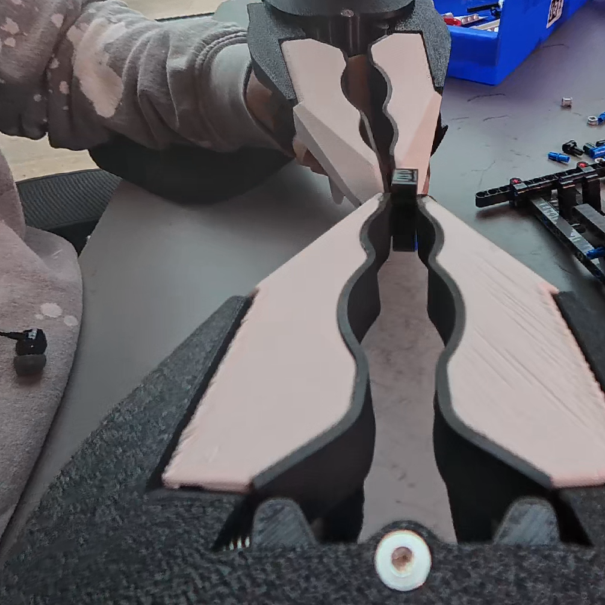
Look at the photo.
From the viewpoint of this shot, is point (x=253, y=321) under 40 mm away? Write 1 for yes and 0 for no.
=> 0
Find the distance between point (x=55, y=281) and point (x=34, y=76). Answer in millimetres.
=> 172 mm.
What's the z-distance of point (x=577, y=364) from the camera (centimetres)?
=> 7.4 cm.
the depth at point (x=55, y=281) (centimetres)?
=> 30.4 cm.
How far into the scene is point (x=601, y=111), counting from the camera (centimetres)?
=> 33.8 cm.
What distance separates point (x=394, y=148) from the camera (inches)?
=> 6.8 in.
